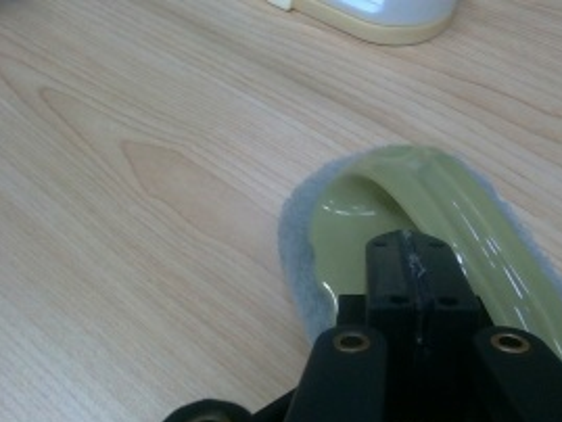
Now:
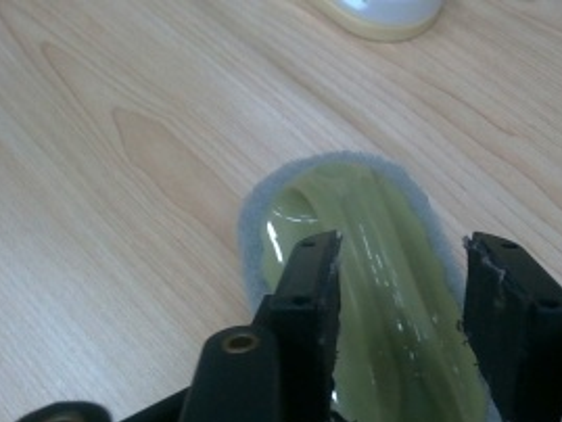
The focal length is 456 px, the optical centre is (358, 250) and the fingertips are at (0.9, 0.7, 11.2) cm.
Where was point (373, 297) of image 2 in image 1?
[488, 286]
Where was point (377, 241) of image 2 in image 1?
[478, 219]
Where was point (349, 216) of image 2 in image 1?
[433, 191]
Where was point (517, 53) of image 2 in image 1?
[543, 40]
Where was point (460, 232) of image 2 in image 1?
[533, 224]
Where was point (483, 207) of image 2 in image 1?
[550, 193]
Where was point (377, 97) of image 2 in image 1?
[407, 98]
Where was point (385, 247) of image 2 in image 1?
[490, 228]
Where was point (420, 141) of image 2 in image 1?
[464, 134]
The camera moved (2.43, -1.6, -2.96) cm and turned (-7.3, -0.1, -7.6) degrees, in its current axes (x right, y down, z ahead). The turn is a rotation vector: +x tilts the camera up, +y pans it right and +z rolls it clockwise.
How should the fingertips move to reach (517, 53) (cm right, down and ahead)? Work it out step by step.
In image 1: (543, 40)
Lens distortion: small
Without the rotation = (543, 40) rotated by (7.3, 0.1, 7.6) degrees = (588, -6)
Shift in x = 588 - 517 = 71 px
Pixels from centre = 588 - 358 = 230 px
Depth = (focal length * move right - pixels from centre * move ahead) / shift = (456 * 2.43 - 230 * (-2.96)) / 71 = (1108.08 - (-680.8)) / 71 = 1788.88 / 71 = 25.2 cm
Right of the camera = (x - centre x) * depth / focal length = (517 - 358) * 25.2 / 456 = 8.8 cm
Down from the camera = (y - centre y) * depth / focal length = (53 - 250) * 25.2 / 456 = -10.9 cm
Offset = (right, down, depth) - fingertips = (8.8, -10.9, 25.2) - (0.9, 0.7, 11.2) = (7.9, -11.6, 14.0) cm
Is that point where the fingertips would close? no
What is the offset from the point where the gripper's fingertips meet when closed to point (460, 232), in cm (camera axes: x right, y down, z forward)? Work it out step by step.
In image 1: (533, 224)
Lens distortion: small
Without the rotation = (533, 224) rotated by (7.3, 0.1, 7.6) degrees = (542, 189)
Shift in x = 542 - 460 = 82 px
Pixels from centre = 542 - 358 = 184 px
Depth = (focal length * move right - pixels from centre * move ahead) / shift = (456 * 2.43 - 184 * (-2.96)) / 82 = (1108.08 - (-544.64)) / 82 = 1652.72 / 82 = 20.2 cm
Right of the camera = (x - centre x) * depth / focal length = (460 - 358) * 20.2 / 456 = 4.5 cm
Down from the camera = (y - centre y) * depth / focal length = (232 - 250) * 20.2 / 456 = -0.8 cm
Offset = (right, down, depth) - fingertips = (4.5, -0.8, 20.2) - (0.9, 0.7, 11.2) = (3.6, -1.5, 9.0) cm
Is that point where the fingertips would close? no
